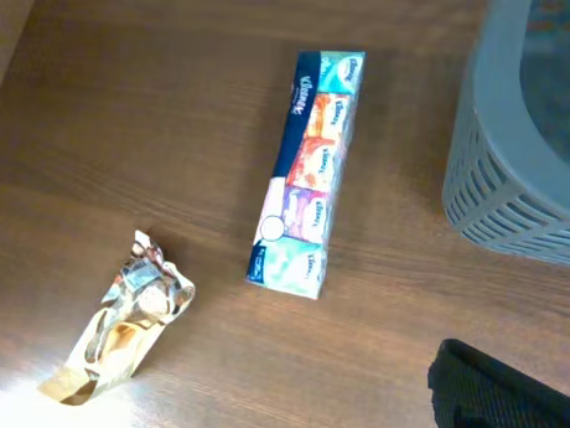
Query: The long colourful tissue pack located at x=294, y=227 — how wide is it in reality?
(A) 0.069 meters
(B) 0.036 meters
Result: (A)
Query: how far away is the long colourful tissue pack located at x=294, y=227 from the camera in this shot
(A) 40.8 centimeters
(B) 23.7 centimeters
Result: (A)
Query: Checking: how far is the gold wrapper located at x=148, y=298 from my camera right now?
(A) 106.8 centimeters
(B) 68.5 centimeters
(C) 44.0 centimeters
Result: (C)
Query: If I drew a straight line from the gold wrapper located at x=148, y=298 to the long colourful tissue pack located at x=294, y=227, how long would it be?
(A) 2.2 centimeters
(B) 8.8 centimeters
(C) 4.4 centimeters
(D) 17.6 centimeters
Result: (D)
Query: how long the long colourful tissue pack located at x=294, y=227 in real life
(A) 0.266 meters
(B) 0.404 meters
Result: (A)
